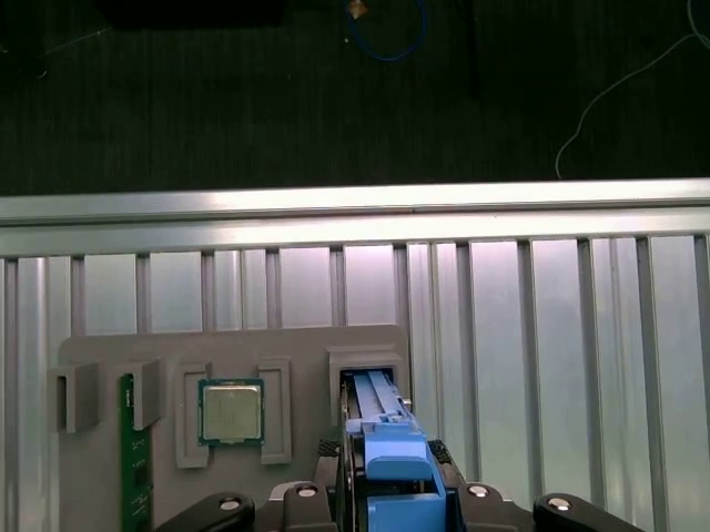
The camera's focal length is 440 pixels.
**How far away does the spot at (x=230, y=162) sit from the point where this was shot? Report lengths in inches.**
42.6 in

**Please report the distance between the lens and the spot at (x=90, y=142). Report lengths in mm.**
1069 mm

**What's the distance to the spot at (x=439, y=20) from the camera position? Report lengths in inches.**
44.4 in

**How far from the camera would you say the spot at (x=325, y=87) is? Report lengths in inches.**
43.4 in

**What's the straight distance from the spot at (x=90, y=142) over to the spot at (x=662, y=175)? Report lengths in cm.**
146.7 cm

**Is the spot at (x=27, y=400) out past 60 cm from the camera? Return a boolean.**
false

